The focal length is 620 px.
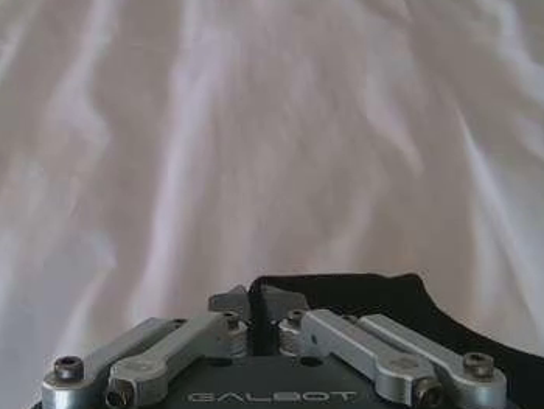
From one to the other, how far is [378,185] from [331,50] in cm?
15.7

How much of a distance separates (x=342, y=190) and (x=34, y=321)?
0.20 m

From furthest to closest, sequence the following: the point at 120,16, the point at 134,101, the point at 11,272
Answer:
the point at 120,16 → the point at 134,101 → the point at 11,272

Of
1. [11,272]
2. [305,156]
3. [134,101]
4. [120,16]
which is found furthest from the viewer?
[120,16]

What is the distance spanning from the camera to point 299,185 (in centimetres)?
39.8

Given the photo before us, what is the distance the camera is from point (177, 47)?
525 mm

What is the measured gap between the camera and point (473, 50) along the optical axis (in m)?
0.53

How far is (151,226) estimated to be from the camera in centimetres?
37.1

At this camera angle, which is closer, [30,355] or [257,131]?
[30,355]

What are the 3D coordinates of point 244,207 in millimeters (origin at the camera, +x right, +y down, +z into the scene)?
(-17, 2, 382)

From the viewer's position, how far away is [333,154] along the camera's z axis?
0.42m

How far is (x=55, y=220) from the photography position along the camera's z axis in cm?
37.0

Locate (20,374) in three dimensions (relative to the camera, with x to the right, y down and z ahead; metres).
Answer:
(-0.124, 0.084, 0.300)

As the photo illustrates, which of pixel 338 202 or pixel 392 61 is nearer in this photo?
pixel 338 202

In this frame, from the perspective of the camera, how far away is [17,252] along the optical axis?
13.80 inches

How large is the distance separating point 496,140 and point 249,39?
218mm

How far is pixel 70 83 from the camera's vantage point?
0.48 metres

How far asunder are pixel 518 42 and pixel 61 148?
1.301 feet

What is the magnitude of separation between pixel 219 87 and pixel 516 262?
24.3 centimetres

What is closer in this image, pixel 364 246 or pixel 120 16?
pixel 364 246

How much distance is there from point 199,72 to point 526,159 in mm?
251

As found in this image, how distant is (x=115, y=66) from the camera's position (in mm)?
499

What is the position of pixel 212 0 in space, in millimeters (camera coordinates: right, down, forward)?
(-59, -200, 588)
